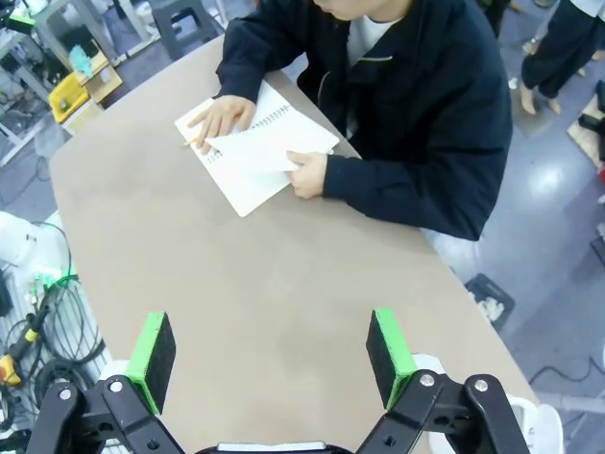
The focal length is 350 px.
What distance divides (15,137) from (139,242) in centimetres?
222.3

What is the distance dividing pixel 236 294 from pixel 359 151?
1.327 feet

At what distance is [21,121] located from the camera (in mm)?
1954

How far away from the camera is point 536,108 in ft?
5.358

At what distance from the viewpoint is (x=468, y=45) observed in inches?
16.09

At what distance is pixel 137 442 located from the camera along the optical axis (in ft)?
0.210

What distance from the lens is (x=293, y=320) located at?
550mm

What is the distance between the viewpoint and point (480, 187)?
0.490 meters

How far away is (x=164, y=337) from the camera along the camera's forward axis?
117 mm

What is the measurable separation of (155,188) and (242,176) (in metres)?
0.185

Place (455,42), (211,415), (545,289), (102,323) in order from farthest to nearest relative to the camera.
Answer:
(545,289), (102,323), (211,415), (455,42)

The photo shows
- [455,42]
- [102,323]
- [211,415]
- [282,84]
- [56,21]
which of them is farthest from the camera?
[56,21]

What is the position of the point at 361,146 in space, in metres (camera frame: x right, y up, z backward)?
(0.128, 0.175, -0.740)

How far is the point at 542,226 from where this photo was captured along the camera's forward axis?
4.682 feet

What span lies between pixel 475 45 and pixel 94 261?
2.534 ft

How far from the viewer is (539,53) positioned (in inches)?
50.87

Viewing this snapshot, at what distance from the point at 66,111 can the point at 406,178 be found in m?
2.106

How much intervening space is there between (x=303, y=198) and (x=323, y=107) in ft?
0.735

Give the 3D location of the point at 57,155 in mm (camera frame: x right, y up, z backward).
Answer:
(-625, 187, -725)

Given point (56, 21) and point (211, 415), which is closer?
point (211, 415)

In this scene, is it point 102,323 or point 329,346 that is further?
point 102,323

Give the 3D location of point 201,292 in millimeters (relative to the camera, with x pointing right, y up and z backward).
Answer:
(-175, -113, -580)

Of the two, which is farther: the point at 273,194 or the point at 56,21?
the point at 56,21
